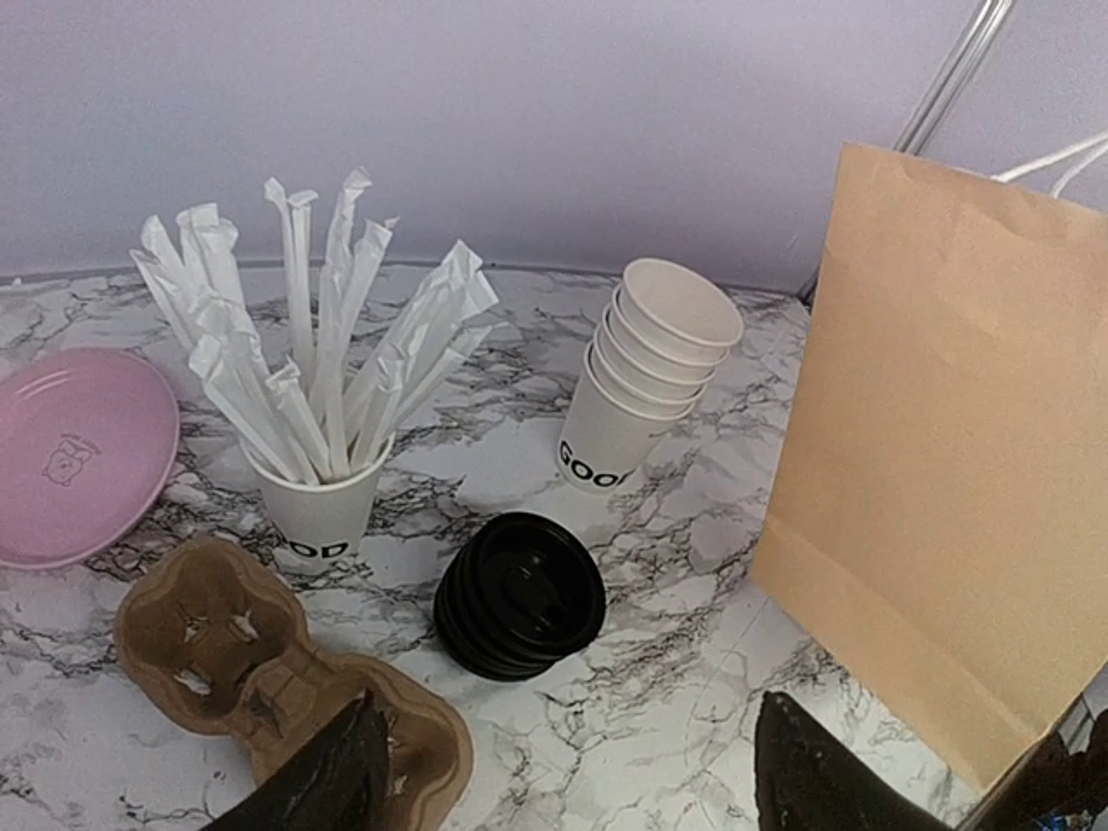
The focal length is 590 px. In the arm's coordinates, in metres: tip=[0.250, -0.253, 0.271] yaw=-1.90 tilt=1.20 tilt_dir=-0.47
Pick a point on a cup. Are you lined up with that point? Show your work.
Cup: pixel (321, 520)
Where the gripper would land if lowered straight down: (431, 811)
Error right in the image: about -0.081 m
Error up in the image: about 0.145 m
Image right, in the arm's axes = (cos(yaw), sin(yaw)) = (cos(-1.90), sin(-1.90)) = (-0.323, -0.946)
Image up, in the arm's axes = (-sin(yaw), cos(yaw)) = (0.946, -0.323)
Move = error right * image right + error up * image up = -0.081 * (-0.323, -0.946) + 0.145 * (0.946, -0.323) = (0.163, 0.030) m
Target = tip + move = (0.250, -0.253) + (0.163, 0.030) = (0.413, -0.223) m
Length of the move = sqrt(0.163^2 + 0.030^2) = 0.166 m
Lined up (within 0.02 m)? 0.166 >= 0.02, so no
